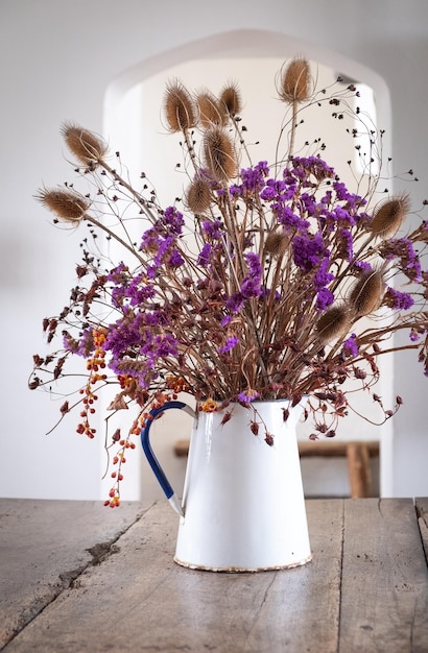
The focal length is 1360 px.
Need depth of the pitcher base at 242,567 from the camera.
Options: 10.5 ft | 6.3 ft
6.3 ft
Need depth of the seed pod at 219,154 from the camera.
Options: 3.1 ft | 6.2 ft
6.2 ft
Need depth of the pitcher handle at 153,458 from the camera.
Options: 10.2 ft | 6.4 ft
6.4 ft
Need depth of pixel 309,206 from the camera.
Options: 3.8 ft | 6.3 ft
6.3 ft
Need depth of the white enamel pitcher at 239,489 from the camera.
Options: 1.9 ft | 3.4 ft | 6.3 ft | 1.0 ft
6.3 ft
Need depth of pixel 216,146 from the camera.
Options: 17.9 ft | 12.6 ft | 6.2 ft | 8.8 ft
6.2 ft
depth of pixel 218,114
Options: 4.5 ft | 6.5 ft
6.5 ft
